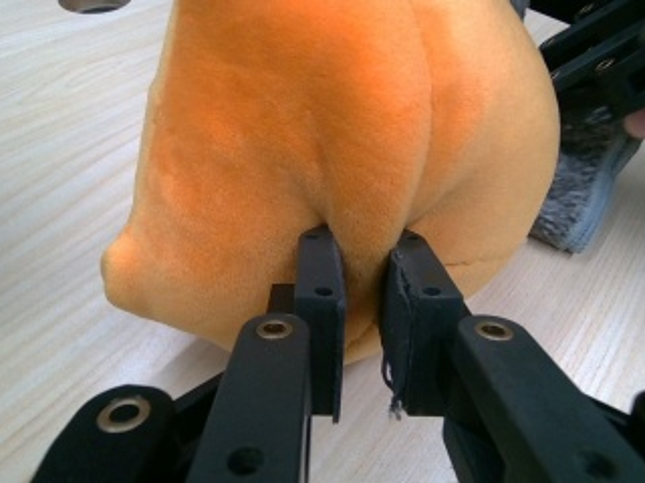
Can you tell if point column 521, row 310 is more than 4.7 inches away from the camera? Answer in JSON. Answer: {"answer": true}
What distance is there between point column 23, row 405 and point column 349, row 377? Use inches. Roughly is fine. Answer in JSON. Answer: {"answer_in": 4}
what depth is point column 293, row 53 at
Use inches. Roughly is fine. Answer in JSON. Answer: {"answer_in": 3}
Estimate the distance from the camera to point column 127, row 250. Use inches. Roughly is fine. Answer in JSON. Answer: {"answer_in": 4}
